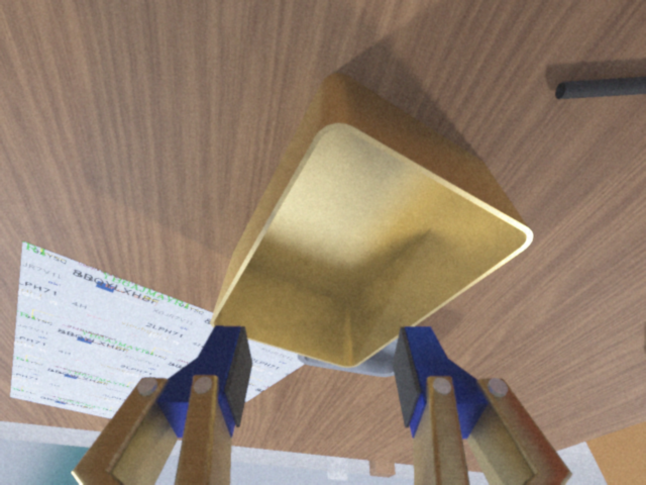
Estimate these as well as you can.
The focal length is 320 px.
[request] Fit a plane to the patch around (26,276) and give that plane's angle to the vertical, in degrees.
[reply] about 90°
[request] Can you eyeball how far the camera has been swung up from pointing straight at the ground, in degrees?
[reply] about 43°
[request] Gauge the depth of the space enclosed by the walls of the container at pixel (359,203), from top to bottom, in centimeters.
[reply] about 4.4 centimeters
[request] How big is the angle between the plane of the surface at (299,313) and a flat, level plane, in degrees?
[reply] about 90°
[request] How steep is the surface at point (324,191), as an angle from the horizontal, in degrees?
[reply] about 0°
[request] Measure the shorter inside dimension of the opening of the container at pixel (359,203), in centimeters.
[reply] about 8.1 centimeters
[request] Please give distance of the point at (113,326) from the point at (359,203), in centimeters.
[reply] about 21.7 centimeters
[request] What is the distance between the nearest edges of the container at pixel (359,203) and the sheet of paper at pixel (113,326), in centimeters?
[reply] about 5.9 centimeters
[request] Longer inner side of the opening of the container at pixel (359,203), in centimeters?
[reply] about 11.7 centimeters
